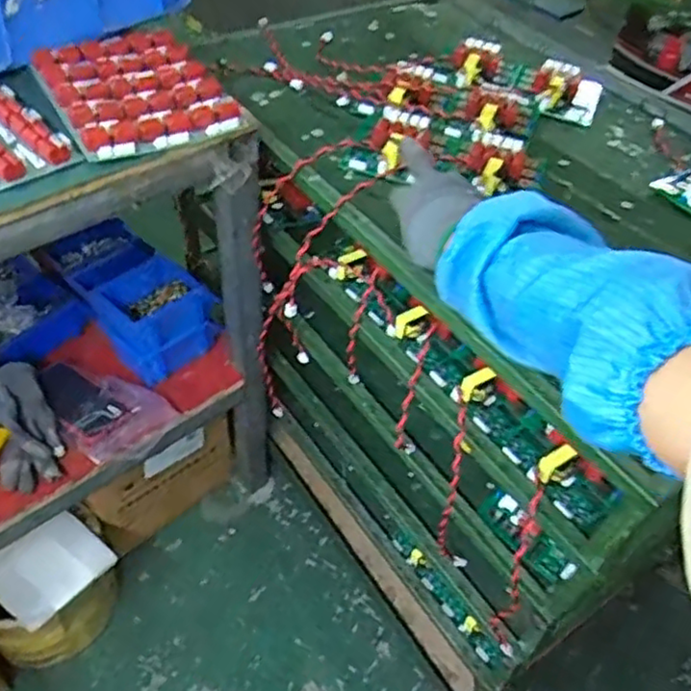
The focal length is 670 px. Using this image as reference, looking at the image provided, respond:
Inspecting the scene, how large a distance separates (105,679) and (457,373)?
28.81 inches

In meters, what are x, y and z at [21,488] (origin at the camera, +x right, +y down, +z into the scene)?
(-0.403, 0.178, 0.829)

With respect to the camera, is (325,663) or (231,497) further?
(231,497)

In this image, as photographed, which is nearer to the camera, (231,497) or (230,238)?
(230,238)

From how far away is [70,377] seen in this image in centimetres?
93.0

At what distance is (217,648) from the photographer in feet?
3.436

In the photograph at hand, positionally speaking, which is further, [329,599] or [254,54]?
[329,599]

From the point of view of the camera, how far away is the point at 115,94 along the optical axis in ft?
2.253

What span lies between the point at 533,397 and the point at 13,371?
2.206 ft

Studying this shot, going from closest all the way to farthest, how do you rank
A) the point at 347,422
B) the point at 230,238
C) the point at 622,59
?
the point at 230,238, the point at 347,422, the point at 622,59

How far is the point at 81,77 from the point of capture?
70.4cm

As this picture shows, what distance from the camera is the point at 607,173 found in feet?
2.614

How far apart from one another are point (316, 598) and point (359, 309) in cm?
59.0

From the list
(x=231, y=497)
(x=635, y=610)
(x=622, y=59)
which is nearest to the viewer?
(x=635, y=610)

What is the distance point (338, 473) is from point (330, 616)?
0.258 meters

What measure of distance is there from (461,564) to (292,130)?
1.877 feet

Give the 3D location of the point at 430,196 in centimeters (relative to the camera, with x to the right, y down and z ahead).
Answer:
(7.3, -12.7, 57.6)

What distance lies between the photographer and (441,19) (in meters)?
1.134

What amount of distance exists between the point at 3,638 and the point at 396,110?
2.912 ft

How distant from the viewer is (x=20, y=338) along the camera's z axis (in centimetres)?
93.9

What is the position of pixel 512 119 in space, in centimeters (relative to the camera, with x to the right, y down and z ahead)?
(21.1, -28.5, 85.4)

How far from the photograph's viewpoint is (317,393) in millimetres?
995

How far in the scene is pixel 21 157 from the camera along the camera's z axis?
60.5 centimetres
